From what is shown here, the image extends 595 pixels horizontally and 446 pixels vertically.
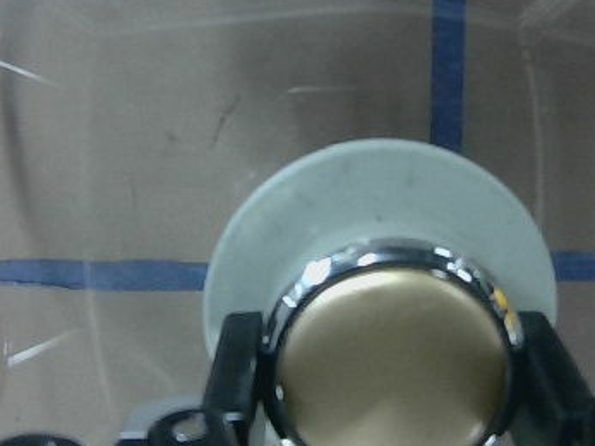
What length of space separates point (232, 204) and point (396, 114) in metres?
0.060

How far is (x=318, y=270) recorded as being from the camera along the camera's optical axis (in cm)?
14.3

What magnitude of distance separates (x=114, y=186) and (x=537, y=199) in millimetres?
136

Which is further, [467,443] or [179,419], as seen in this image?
[467,443]

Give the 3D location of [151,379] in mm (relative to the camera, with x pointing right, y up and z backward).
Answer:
(-50, -53, -281)

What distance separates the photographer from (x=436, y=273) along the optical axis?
139 millimetres

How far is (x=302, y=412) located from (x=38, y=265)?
0.154m

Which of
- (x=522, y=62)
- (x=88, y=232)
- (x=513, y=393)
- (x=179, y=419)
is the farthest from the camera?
(x=88, y=232)

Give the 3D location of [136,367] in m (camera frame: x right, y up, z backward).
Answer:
(-0.055, -0.049, -0.279)

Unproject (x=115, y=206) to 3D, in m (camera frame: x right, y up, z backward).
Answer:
(-0.058, 0.005, -0.261)

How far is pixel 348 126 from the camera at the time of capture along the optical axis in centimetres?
25.0

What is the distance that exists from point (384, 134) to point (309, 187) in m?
0.099

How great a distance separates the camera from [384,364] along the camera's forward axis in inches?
5.51

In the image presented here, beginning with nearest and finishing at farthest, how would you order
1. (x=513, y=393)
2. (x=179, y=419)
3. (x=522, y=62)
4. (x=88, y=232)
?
(x=179, y=419), (x=513, y=393), (x=522, y=62), (x=88, y=232)

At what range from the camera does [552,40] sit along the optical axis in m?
0.239

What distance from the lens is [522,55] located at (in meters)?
0.241

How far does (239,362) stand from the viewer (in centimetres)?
13.5

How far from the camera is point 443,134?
0.818 feet

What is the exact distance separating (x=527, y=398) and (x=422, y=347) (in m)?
0.019

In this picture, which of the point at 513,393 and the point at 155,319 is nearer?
the point at 513,393

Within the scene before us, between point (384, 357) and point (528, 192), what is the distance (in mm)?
134

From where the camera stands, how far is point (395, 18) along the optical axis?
23.8cm

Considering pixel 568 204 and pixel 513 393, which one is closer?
pixel 513 393
